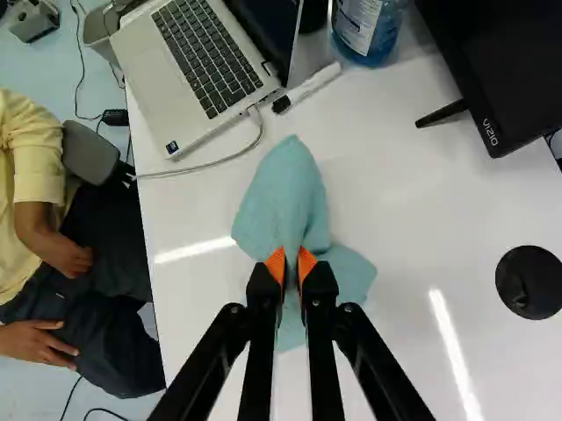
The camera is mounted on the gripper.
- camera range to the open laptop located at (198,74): 34 centimeters
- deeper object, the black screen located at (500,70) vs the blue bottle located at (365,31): the blue bottle
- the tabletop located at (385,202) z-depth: 28 centimeters
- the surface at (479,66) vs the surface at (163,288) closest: the surface at (479,66)
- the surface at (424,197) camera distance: 28 centimeters
